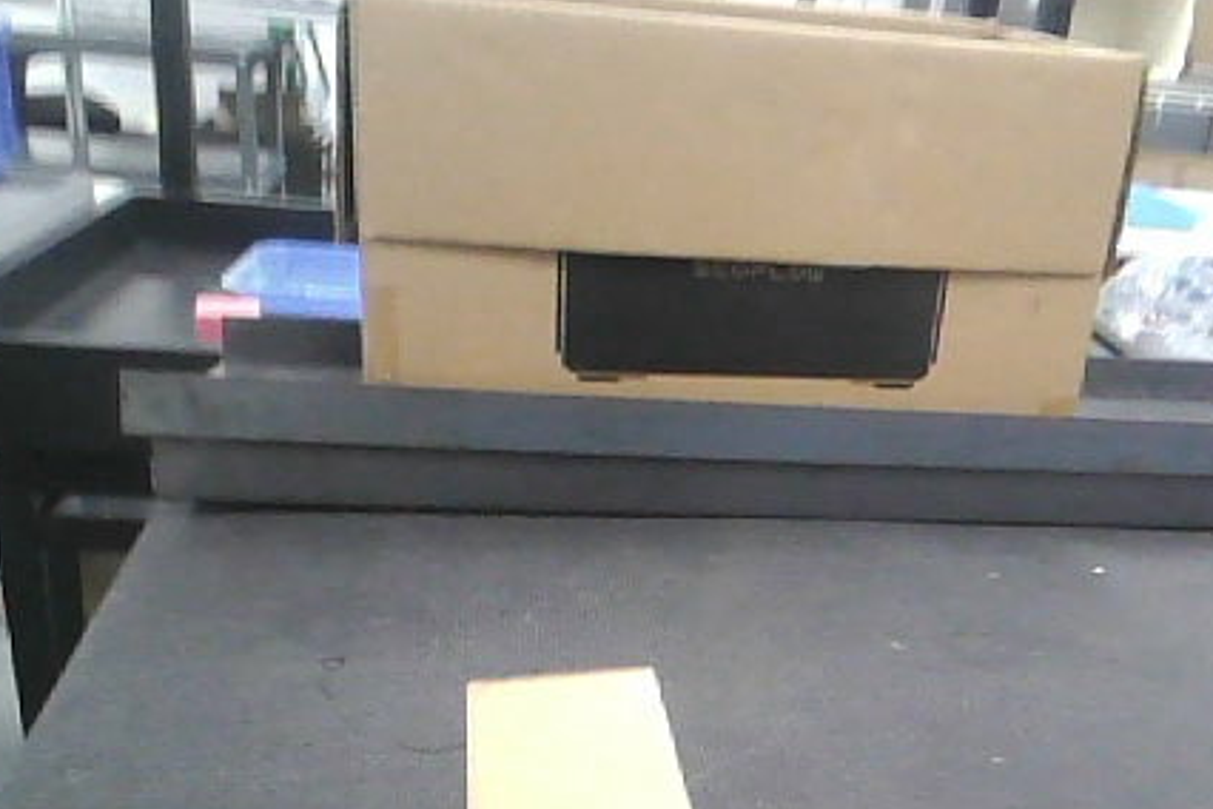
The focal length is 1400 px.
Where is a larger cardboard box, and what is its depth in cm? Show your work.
Pixel: (647, 192)
Endpoints: (361, 176), (1117, 221)
Span in pixels = sqrt((1117 - 361)**2 + (221 - 176)**2) = 757 px
Actual span ~ 46.8 cm
Distance = focal length * actual span / span in pixels = 1400 * 46.8 / 757 = 86.6 cm
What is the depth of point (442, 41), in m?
0.78
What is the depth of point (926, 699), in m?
0.72
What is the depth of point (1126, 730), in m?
0.71
